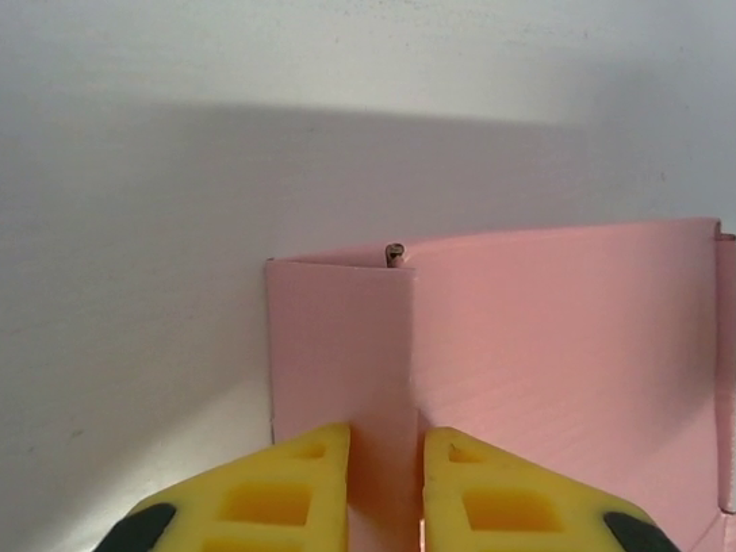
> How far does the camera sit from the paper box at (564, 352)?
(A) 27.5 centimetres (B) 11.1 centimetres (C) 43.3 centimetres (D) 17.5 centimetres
B
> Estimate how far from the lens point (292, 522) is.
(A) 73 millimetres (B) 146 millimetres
A
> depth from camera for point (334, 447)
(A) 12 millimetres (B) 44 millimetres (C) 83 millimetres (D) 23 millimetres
C
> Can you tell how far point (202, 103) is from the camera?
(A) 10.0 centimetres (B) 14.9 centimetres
A
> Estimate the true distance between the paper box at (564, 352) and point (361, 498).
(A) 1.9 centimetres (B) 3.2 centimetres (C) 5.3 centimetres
C
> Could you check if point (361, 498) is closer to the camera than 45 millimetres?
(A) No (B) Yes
A
